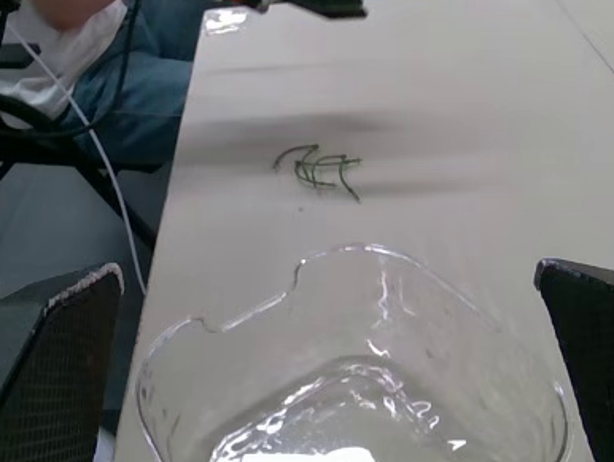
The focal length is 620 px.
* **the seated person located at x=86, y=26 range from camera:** 0.990 m
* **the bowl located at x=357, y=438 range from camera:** 0.323 m
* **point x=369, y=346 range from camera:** 0.365 m
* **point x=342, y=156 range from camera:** 0.497 m
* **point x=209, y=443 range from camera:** 0.326 m
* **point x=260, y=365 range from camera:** 0.361 m
